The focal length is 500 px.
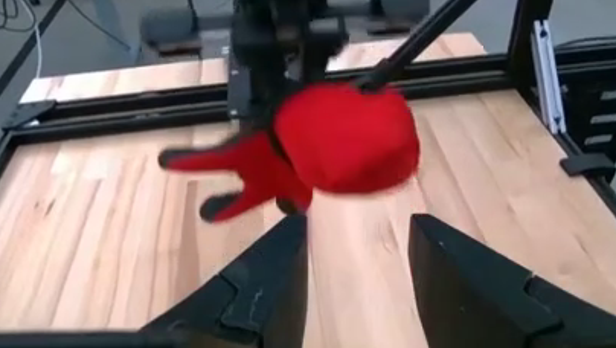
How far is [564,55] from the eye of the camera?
754 mm

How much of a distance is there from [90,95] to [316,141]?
0.64 metres

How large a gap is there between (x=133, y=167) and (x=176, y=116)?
0.10 metres

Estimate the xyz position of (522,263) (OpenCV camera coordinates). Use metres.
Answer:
(0.218, 0.090, 0.499)

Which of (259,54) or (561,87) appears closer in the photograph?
(259,54)

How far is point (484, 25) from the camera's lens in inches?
106.08

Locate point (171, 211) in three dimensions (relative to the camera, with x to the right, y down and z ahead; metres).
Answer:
(-0.160, 0.043, 0.585)

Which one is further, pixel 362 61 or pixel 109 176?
pixel 362 61

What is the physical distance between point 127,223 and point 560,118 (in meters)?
0.57

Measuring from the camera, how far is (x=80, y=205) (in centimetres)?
60.4

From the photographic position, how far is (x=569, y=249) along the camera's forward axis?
0.51 meters

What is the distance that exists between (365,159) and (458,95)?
0.55 metres

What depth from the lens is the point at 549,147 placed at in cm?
62.8

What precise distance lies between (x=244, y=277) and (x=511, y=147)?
623 mm

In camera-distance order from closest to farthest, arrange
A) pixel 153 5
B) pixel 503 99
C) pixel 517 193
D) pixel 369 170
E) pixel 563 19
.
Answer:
1. pixel 369 170
2. pixel 517 193
3. pixel 503 99
4. pixel 563 19
5. pixel 153 5

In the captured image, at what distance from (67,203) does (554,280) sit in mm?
554

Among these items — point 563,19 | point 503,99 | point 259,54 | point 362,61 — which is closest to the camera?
point 259,54

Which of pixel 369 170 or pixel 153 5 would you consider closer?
pixel 369 170

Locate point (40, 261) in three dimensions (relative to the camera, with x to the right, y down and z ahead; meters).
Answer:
(-0.291, 0.095, 0.542)

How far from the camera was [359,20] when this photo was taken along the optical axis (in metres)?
0.32

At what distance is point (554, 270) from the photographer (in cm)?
48.9

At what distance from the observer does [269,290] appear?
0.235ft

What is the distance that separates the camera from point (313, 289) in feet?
1.62
